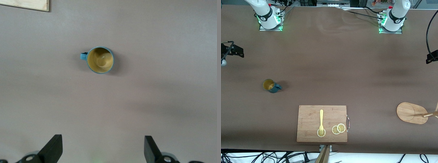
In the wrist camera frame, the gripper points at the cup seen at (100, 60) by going up.
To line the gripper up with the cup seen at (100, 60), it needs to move 1.4 inches left.
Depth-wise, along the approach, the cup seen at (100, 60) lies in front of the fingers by 14.3 inches.
